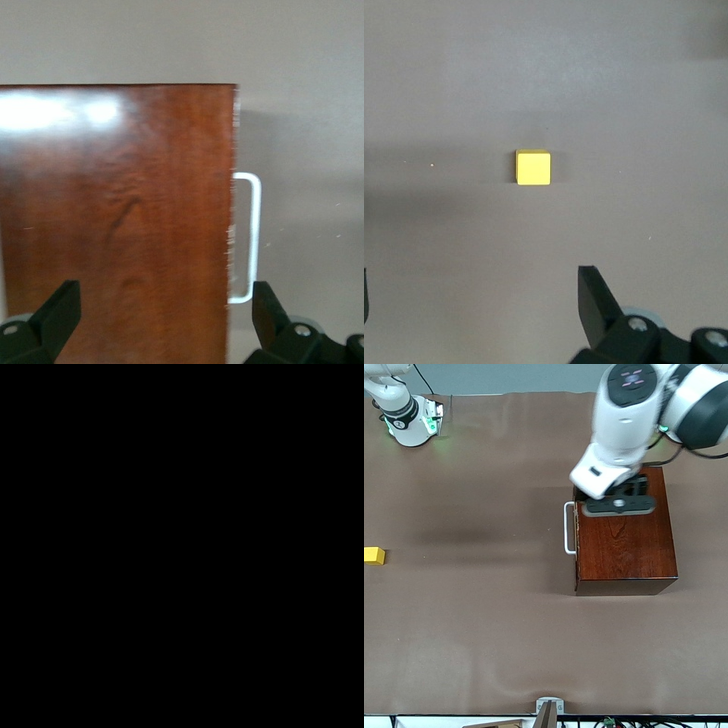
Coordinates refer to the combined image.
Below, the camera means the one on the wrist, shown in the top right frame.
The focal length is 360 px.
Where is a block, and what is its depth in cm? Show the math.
Location: (533, 167)
Edges: (515, 167), (551, 167)
Size in pixels = 551 - 515 = 36 px
Physical size ~ 5.6 cm
Depth = focal length * physical size / size in pixels = 360 * 5.6 / 36 = 56.0 cm
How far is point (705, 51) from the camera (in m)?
0.578
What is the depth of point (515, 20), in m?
0.572
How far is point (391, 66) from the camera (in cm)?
58.1
